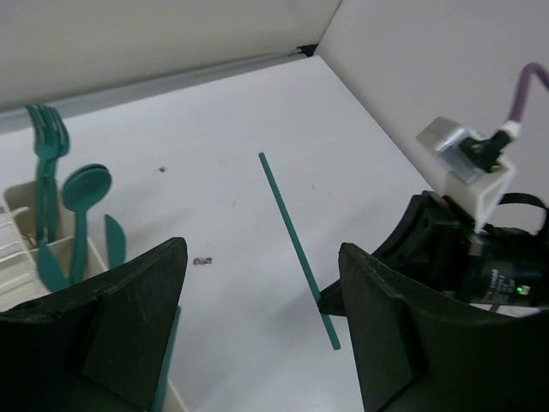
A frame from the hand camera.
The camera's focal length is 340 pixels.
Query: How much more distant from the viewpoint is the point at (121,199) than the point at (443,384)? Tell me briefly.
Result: Roughly 44 cm farther from the camera.
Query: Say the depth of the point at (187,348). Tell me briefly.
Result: I'd say 45 cm.
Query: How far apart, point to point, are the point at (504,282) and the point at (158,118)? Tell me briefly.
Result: The distance is about 56 cm.
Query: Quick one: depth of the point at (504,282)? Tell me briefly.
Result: I'd estimate 24 cm.
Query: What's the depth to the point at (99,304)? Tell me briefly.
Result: 8 cm from the camera.
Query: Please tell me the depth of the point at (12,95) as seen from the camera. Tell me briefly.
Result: The point at (12,95) sits about 50 cm away.
